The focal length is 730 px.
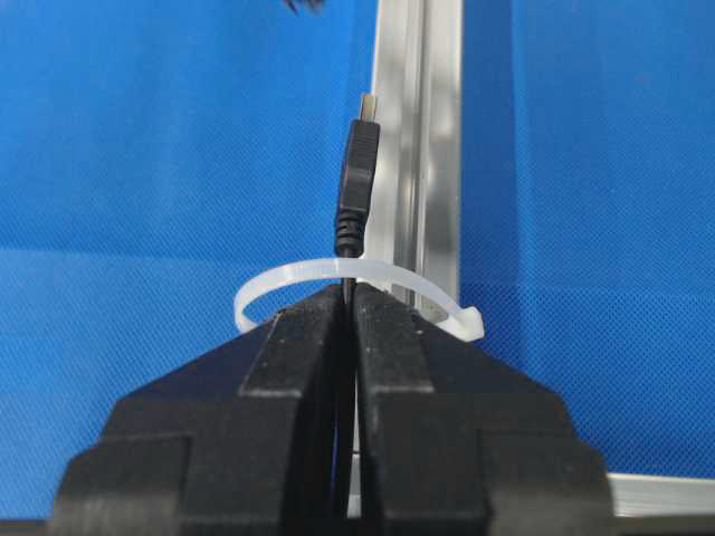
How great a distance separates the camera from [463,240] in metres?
0.240

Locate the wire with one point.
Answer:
(360, 168)

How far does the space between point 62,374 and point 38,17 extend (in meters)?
0.154

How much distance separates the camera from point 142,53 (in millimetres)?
279

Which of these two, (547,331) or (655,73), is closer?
(547,331)

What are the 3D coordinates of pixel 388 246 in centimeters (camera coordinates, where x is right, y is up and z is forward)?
(1.0, 0.9, 20.9)

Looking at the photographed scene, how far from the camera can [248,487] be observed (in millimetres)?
66

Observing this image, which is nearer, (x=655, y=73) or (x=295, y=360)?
(x=295, y=360)

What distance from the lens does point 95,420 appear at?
0.215 metres

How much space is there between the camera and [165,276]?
0.236 metres

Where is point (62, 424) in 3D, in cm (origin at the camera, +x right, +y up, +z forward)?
(-8.6, -4.3, 21.5)

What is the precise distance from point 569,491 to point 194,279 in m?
0.184

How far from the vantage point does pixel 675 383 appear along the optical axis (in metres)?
0.217

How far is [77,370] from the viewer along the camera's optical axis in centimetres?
22.2

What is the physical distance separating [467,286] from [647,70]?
4.53 inches

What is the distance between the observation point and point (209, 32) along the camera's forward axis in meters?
0.283

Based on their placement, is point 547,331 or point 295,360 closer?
point 295,360

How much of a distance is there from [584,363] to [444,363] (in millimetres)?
139
